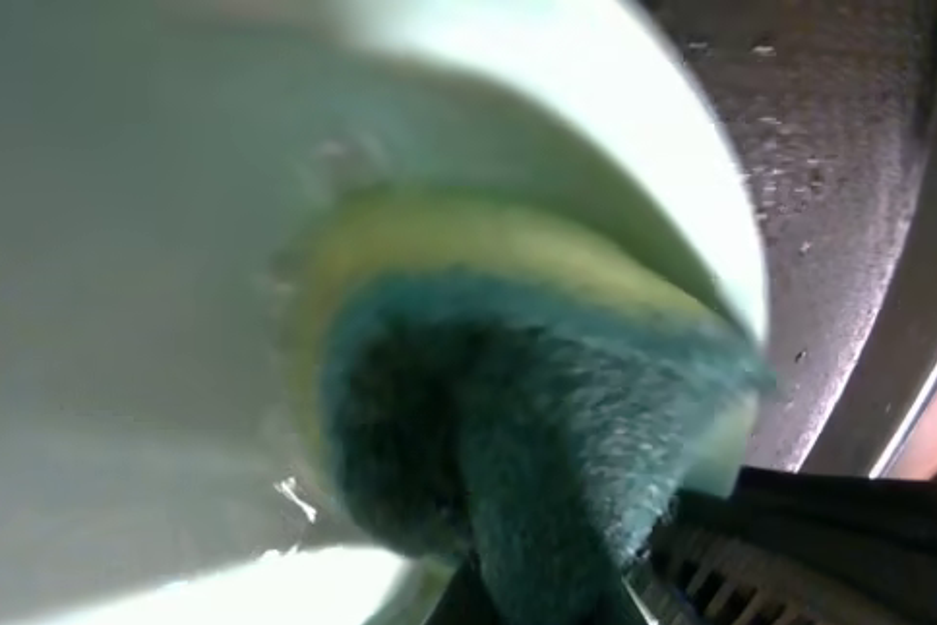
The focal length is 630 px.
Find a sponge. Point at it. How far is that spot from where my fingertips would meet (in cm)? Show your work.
Where the fingertips would meet: pixel (527, 572), depth ≈ 9.5 cm
Sponge: pixel (517, 380), depth ≈ 7.8 cm
Ahead = object depth − fingertip depth = 7.8 − 9.5 = -1.7 cm
Right of the fingertips ≈ -0.1 cm
Down from the fingertips ≈ -3.0 cm
Total distance = √(ahead² + right² + down²) = √((-1.7)² + (-0.1)² + (-3.0)²) = 3.4 cm
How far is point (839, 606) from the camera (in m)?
0.09
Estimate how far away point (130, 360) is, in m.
0.07
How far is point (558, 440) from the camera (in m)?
0.08
